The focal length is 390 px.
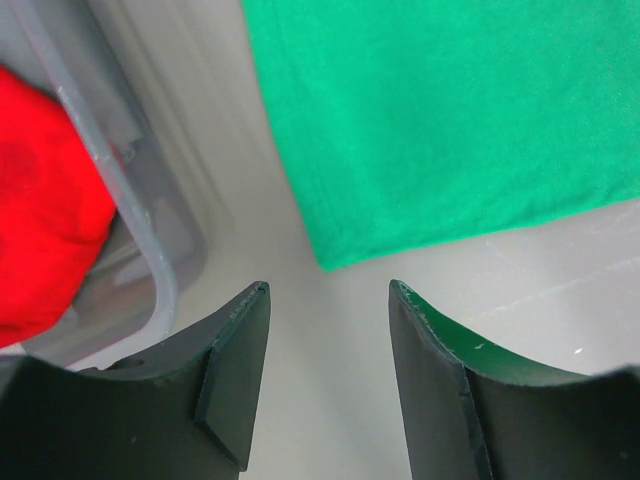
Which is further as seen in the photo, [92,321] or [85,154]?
[92,321]

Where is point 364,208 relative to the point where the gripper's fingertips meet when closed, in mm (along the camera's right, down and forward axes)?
(24, -39, 95)

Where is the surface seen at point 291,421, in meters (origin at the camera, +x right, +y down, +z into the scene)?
(-0.025, 0.135, 0.290)

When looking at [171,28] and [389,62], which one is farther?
[171,28]

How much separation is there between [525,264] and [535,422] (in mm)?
204

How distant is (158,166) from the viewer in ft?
0.900

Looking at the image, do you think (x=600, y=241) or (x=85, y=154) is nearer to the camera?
(x=600, y=241)

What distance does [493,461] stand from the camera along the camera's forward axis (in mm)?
60

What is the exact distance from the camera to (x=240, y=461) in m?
0.103

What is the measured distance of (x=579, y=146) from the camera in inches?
8.28

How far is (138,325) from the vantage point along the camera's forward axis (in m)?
0.297

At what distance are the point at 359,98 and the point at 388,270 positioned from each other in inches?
4.22

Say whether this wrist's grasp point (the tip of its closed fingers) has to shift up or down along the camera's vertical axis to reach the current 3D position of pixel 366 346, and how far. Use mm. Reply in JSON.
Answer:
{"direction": "down", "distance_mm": 52}

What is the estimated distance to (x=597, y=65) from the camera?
20.2cm

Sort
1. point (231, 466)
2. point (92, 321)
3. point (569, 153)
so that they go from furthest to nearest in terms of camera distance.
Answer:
point (92, 321), point (569, 153), point (231, 466)

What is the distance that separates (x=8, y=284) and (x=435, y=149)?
0.294 metres

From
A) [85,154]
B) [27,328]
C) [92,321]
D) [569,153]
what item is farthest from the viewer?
[92,321]

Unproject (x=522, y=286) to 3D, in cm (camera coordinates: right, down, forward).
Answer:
(11.8, 2.7, 23.2)

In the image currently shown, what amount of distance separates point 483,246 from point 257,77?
17.4 cm

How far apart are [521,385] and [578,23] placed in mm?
229

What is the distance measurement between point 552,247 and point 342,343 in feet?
0.471

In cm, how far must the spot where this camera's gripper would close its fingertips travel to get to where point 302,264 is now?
11.5

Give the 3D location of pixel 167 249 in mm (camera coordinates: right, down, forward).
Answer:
(-115, 6, 285)

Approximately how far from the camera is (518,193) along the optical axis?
0.222 meters

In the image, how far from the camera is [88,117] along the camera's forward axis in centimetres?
17.8

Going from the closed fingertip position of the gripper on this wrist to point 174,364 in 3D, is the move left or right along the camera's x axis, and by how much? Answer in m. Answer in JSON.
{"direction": "left", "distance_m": 0.029}

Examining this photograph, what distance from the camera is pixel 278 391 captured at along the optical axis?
0.287 metres
